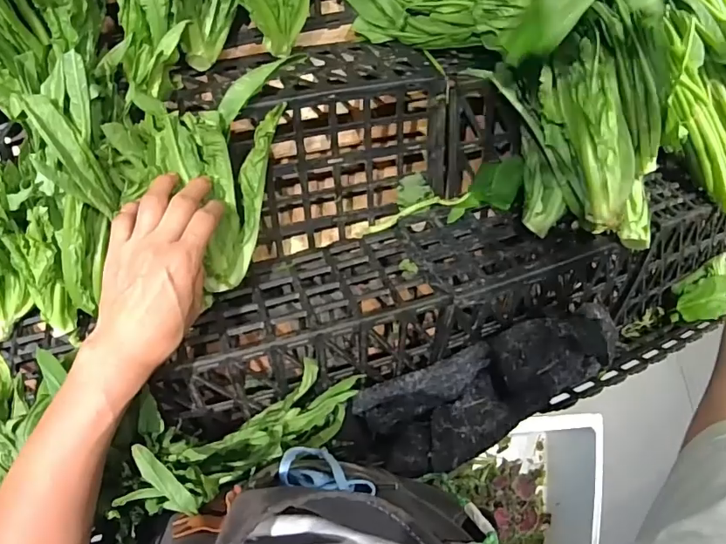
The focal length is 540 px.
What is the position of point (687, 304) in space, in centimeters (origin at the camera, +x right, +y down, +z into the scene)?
(42.6, 3.8, 60.0)

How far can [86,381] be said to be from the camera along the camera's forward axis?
30.5 cm

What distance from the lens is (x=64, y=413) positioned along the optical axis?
29.5cm

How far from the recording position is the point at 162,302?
33.4 centimetres

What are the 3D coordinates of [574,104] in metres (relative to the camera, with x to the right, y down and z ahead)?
(0.175, -0.135, 0.395)

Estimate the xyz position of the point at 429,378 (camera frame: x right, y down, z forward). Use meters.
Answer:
(0.063, 0.098, 0.486)

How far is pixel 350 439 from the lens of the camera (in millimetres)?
528

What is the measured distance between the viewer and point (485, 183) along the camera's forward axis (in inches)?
21.02

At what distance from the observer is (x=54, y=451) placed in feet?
0.919

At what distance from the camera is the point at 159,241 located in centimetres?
34.2

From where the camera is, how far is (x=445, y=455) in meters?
0.462

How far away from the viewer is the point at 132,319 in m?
0.324
